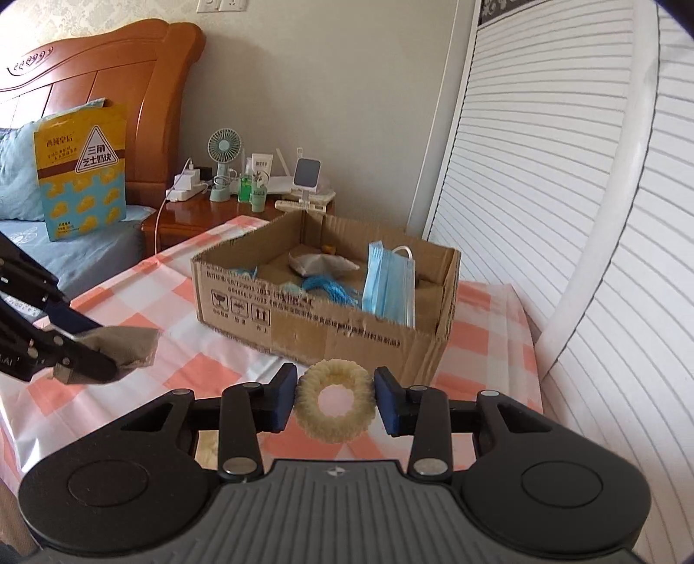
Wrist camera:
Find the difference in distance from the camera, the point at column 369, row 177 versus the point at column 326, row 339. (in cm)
76 centimetres
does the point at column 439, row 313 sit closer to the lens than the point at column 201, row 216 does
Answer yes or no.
yes
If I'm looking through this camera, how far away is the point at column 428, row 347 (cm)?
25 centimetres
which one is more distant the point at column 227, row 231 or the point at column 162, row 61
the point at column 162, row 61
